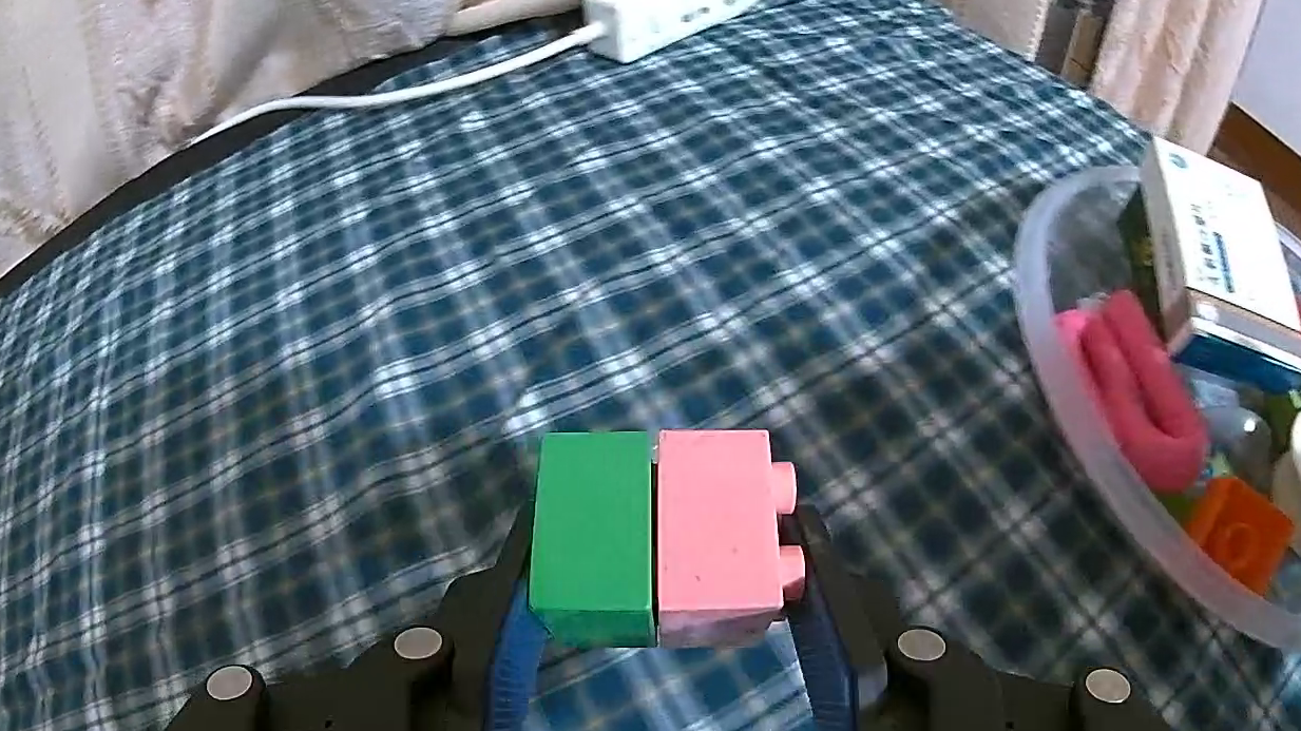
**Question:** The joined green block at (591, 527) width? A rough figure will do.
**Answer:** roughly 2 centimeters

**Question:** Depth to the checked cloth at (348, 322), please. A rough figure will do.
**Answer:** roughly 24 centimeters

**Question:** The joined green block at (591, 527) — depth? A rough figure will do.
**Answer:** roughly 10 centimeters

